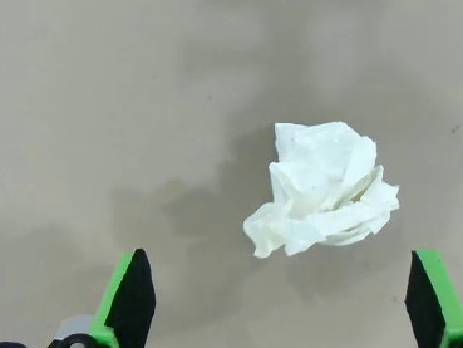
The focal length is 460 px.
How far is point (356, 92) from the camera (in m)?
0.195
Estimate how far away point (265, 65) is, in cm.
19.2
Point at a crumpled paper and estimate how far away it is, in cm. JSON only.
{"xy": [323, 190], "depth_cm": 16.3}
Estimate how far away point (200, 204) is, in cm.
19.9
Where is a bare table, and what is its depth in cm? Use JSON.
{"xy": [37, 10], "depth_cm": 18.4}
